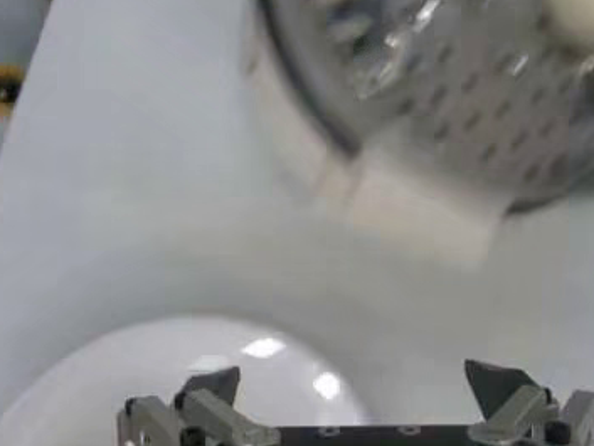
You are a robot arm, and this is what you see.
Is pixel (96, 132) less than 30 cm out from the lens? (yes/no)
no
is pixel (313, 101) nearer to camera compared to pixel (106, 170)
(yes/no)
yes
Need to know the nearer one: pixel (401, 216) or pixel (527, 153). Tell me briefly.
The closer one is pixel (401, 216).
Straight-line distance, pixel (401, 216) to pixel (106, 170)? Tell me briefly.
Estimated: 26.2 cm.
How far is pixel (527, 153) away from pixel (115, 350)? Tell me briefly.
Around 32.1 cm, point to point.
What is the depth value of pixel (115, 350)? Tell me briefly.
It's 41.2 cm away.
From this vantage point, how far off is pixel (108, 148)? Tell me briefly.
About 44.7 cm from the camera.
Judging from the image, how far is pixel (96, 132) from pixel (108, 148)? Tell me briefly.
About 1.6 cm apart.
